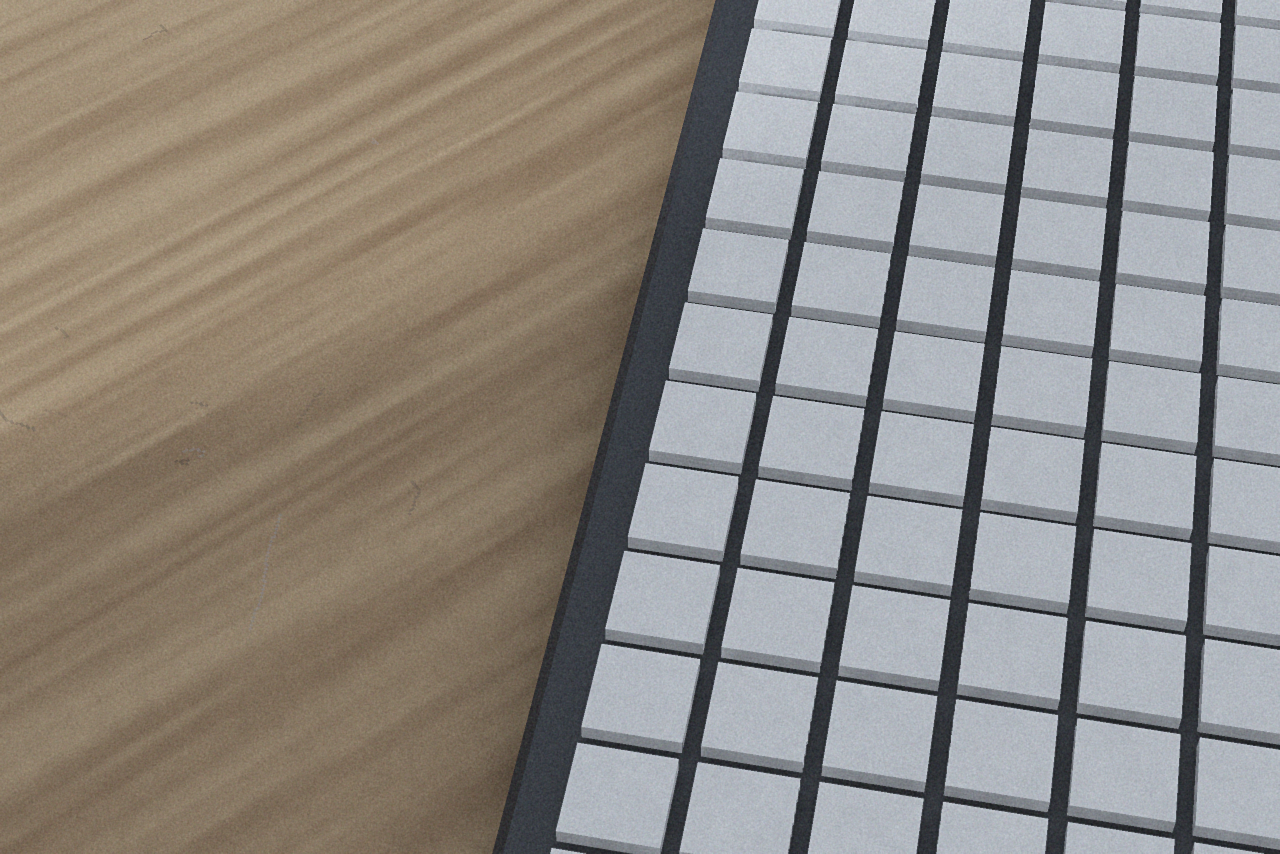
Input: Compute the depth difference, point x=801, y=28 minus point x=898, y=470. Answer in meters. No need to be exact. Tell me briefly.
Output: Point x=801, y=28 sits 0.07 m further back.
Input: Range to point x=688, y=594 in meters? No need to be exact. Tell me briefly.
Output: The camera is 0.40 m from point x=688, y=594.
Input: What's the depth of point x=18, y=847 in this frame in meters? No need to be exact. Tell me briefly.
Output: Looks like 0.39 m.
